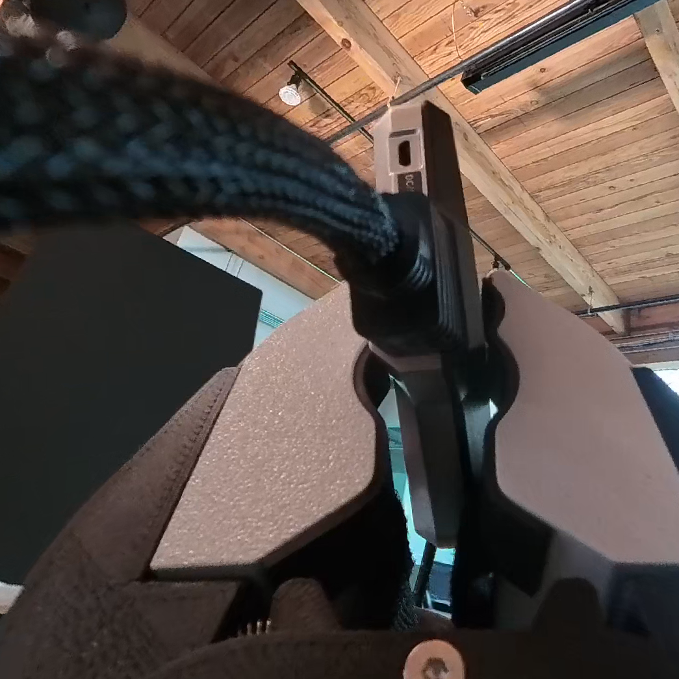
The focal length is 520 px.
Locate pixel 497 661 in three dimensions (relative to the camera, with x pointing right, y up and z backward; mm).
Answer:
(16, -31, -50)

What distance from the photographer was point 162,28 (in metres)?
3.219

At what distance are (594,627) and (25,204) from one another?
66 mm

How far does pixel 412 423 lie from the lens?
102mm

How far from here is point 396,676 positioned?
51 millimetres

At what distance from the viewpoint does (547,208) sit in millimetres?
3610

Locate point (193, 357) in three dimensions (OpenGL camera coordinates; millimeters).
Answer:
(-173, -19, -740)

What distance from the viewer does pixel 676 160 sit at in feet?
9.335

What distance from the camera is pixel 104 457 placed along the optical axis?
621 millimetres

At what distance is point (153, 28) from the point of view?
10.630 ft

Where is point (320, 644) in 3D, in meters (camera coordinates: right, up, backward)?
(-0.001, -0.030, -0.055)

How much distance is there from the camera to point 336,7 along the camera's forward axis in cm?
248.2

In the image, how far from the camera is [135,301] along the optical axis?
0.721m
